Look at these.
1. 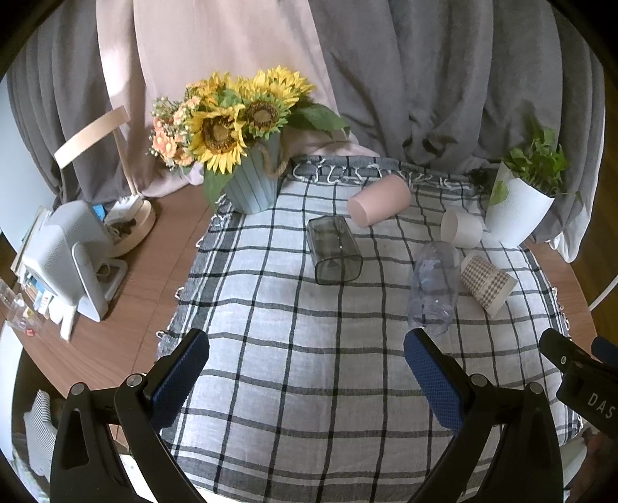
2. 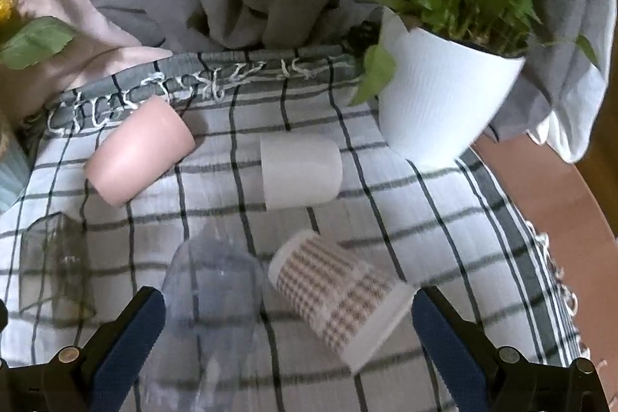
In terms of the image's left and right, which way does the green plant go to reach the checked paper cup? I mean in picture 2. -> left
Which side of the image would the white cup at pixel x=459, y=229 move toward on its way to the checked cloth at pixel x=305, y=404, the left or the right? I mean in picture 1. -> left
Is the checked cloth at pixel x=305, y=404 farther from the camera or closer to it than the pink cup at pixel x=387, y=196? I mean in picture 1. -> closer
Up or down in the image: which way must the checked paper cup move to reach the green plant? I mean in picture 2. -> up
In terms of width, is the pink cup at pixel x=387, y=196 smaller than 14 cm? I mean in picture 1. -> yes
